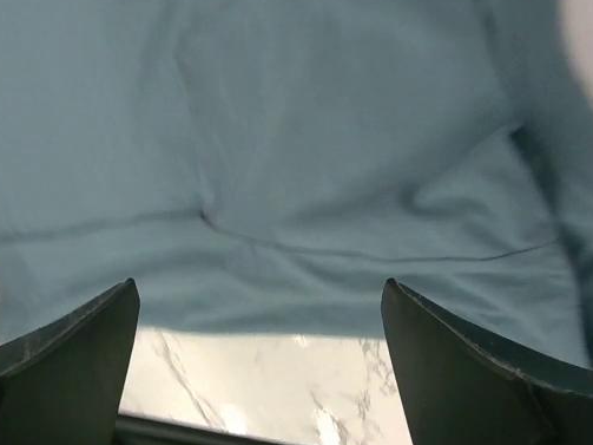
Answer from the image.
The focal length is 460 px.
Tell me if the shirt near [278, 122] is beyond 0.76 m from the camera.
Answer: no
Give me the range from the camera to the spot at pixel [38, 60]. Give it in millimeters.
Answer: The spot at pixel [38, 60] sits about 424 mm away.
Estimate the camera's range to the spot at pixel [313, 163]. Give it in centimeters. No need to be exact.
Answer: The camera is 30 cm from the spot at pixel [313, 163].
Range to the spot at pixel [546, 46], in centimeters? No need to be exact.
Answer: The camera is 22 cm from the spot at pixel [546, 46].
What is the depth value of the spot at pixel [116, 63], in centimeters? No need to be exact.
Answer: Its depth is about 37 cm.
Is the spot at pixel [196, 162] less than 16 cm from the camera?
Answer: no
